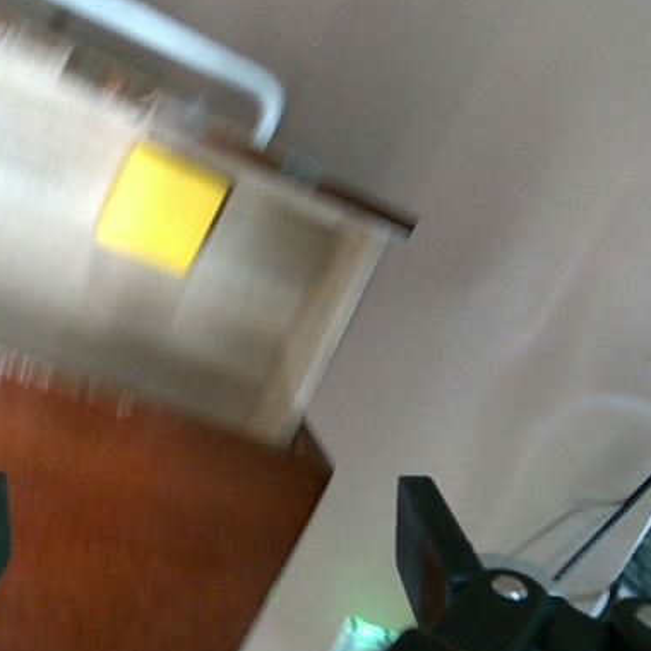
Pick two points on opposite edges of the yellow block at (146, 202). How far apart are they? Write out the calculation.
True size ≈ 6.0 cm
Edge pixels: (113, 187), (208, 231)
Size in the image = √((208 − 113)² + (231 − 187)²) = 105 px
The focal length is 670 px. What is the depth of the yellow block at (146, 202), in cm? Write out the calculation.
Distance = focal length × true size ÷ size in the image = 670 × 6.0 ÷ 105 = 38.3 cm
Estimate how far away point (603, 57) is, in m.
0.535
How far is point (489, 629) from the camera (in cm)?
9.5
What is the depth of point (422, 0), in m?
0.495
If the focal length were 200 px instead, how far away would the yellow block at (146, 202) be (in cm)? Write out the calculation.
Distance = focal length × true size ÷ size in the image = 200 × 6.0 ÷ 105 = 11.4 cm
